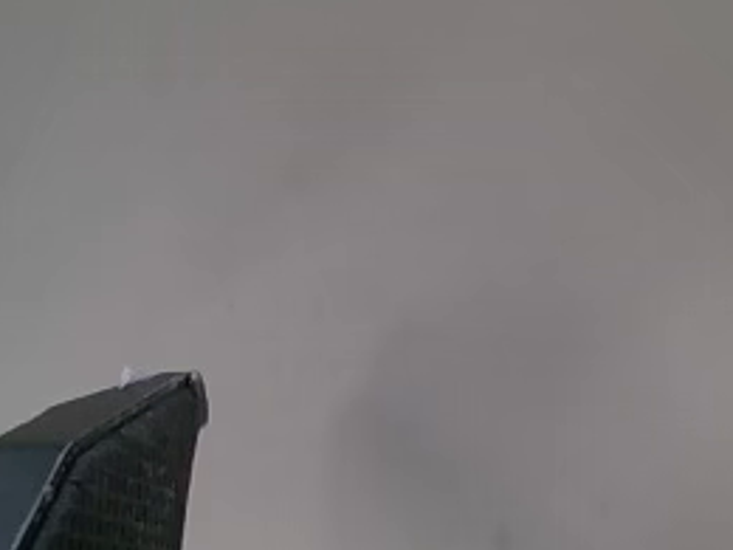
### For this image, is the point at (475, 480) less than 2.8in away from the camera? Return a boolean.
False

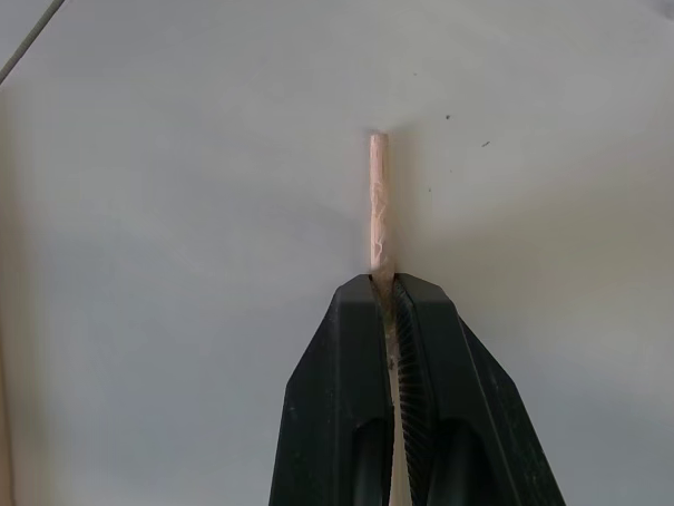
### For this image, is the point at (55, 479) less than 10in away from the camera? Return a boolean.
True

